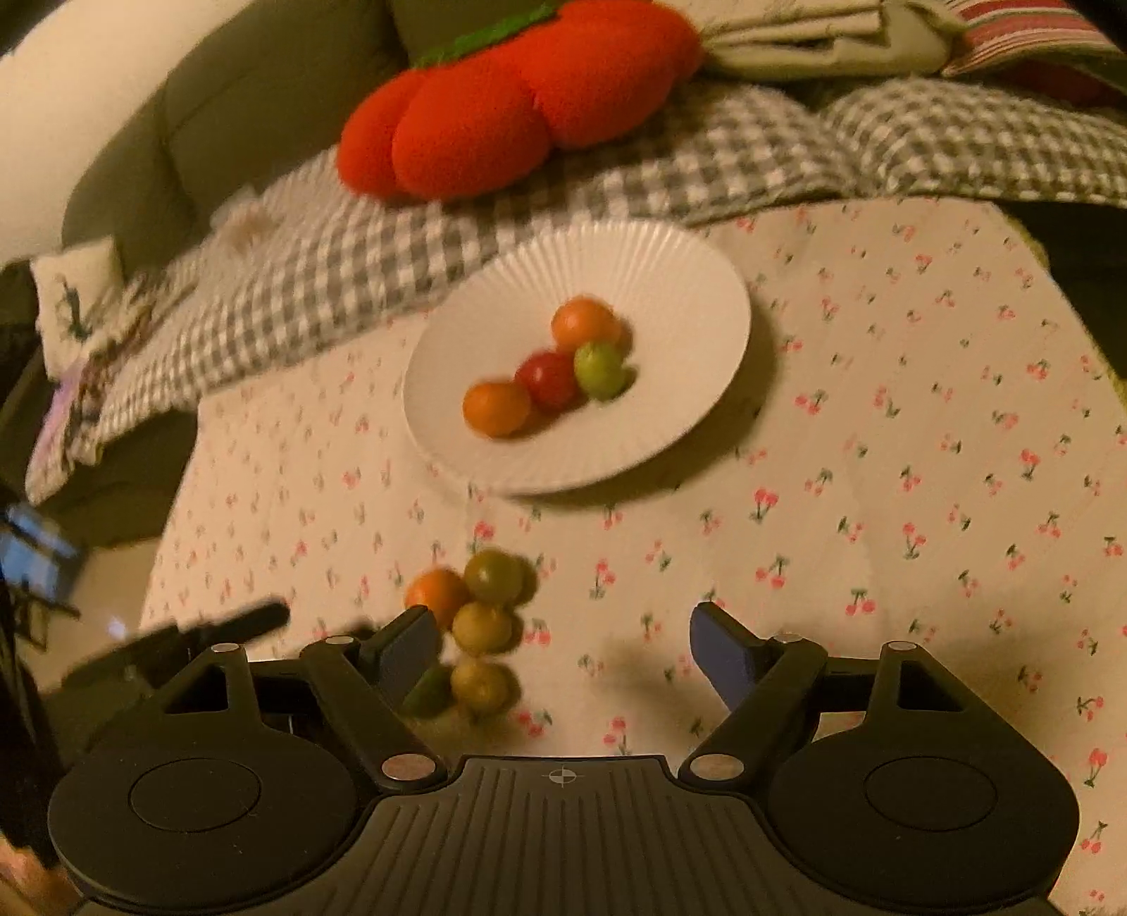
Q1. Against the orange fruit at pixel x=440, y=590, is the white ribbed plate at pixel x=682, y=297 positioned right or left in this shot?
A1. right

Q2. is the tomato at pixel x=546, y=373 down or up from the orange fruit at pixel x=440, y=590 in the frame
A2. up

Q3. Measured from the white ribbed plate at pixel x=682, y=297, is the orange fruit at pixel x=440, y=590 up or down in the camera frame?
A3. down

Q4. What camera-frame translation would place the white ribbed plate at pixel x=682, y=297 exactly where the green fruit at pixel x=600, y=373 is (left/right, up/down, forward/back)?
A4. 5.2 centimetres left; 5.3 centimetres down; 1.5 centimetres back

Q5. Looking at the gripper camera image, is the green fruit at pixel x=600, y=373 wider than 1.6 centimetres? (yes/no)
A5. yes

